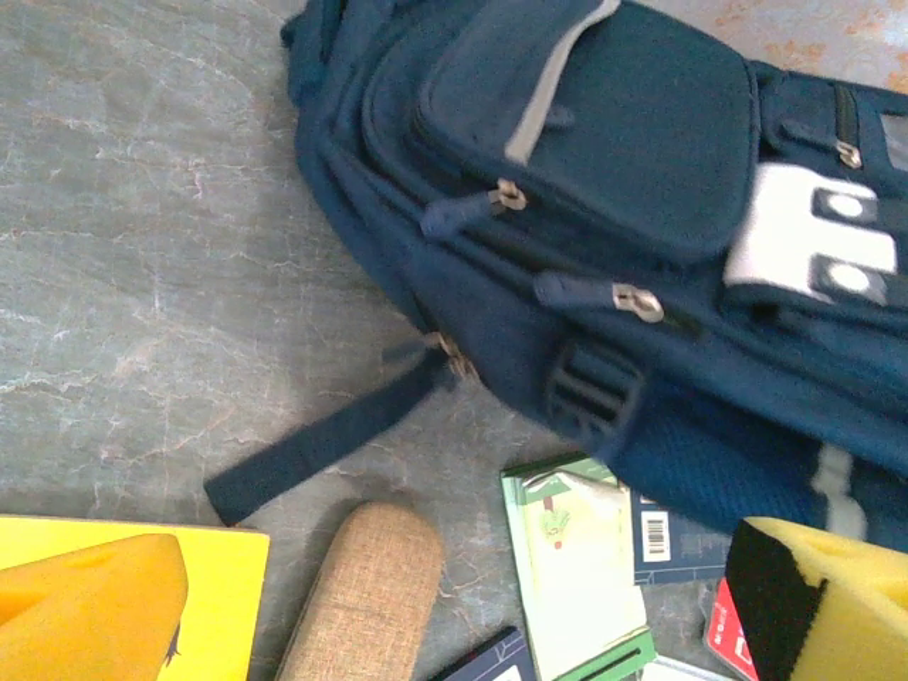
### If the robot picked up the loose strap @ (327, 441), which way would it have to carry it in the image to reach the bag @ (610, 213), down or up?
up

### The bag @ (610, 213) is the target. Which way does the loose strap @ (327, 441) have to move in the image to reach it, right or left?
right

